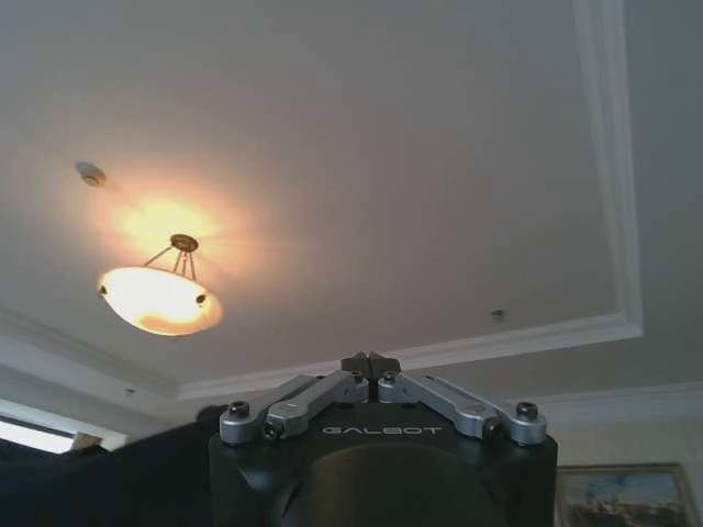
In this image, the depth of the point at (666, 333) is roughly 2.33 m.
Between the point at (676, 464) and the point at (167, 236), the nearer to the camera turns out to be the point at (167, 236).
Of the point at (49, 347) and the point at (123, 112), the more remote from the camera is the point at (49, 347).
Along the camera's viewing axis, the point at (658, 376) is 2.79 m out.
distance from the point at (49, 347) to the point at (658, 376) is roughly 4.26 m
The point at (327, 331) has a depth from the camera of 2.85 m.
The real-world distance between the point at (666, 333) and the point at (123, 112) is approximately 2.82 m.
